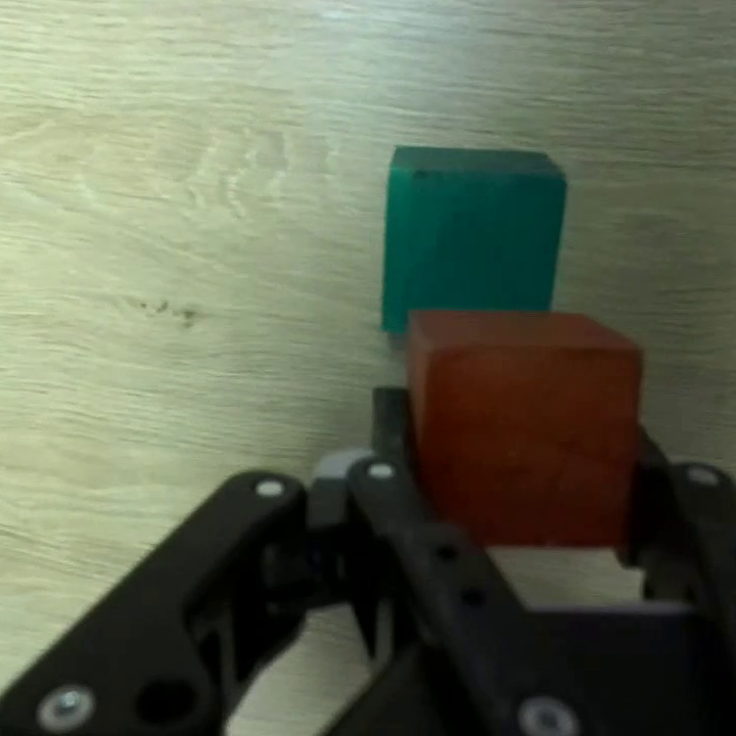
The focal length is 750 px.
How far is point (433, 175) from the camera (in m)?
0.206
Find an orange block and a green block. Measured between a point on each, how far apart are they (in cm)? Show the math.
Orange block: at (522, 376), depth ≈ 13.5 cm
Green block: at (476, 200), depth ≈ 20.6 cm
Gap in the image plane ≈ 4.8 cm
Depth gap = 20.6 − 13.5 = 7.1 cm
Total distance = √(gap in the image plane² + depth gap²) = √(4.8² + 7.1²) = 8.6 cm
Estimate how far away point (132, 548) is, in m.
0.328
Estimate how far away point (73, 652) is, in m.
0.085
